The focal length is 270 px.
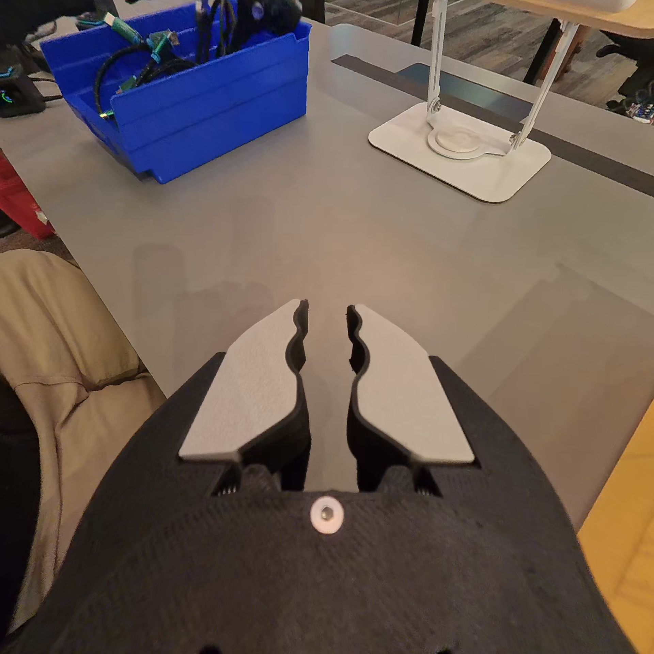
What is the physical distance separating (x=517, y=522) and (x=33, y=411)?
1.100 feet

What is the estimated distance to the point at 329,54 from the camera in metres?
0.58

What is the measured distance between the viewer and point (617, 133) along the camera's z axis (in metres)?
0.42

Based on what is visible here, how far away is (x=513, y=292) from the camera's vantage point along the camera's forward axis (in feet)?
0.92

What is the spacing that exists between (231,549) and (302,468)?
174 millimetres

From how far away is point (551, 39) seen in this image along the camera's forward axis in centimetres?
134.0

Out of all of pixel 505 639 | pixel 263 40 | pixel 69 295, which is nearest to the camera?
pixel 505 639

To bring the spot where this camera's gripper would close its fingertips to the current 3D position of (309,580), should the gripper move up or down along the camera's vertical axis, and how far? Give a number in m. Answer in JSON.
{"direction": "down", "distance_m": 0.049}

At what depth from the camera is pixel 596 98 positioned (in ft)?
6.12

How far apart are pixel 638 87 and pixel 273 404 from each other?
2.08 metres

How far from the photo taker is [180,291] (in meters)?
0.28

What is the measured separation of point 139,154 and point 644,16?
48.1 cm

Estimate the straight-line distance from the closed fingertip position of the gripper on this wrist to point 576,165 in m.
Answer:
0.47

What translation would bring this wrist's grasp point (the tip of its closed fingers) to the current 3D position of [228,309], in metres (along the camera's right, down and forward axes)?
(-0.099, -0.008, 0.131)

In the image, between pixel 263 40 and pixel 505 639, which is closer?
pixel 505 639

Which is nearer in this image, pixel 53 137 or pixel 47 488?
pixel 47 488

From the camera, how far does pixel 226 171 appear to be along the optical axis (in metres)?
0.39

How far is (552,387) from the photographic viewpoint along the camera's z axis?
0.23 meters

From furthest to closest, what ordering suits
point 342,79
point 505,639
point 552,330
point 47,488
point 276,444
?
point 342,79, point 552,330, point 47,488, point 276,444, point 505,639

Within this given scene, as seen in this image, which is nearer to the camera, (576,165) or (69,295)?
(69,295)

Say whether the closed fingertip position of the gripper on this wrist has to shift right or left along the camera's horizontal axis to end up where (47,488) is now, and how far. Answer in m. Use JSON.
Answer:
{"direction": "left", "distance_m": 0.208}

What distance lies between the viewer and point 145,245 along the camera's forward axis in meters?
0.32

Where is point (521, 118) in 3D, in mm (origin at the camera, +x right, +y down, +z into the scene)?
(314, -336, 442)

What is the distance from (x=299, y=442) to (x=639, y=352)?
0.33m

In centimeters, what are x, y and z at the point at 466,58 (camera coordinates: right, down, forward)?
(111.2, -213.8, 218.7)

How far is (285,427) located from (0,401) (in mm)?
291

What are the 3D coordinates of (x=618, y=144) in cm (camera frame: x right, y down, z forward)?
(42.9, -26.9, 40.3)
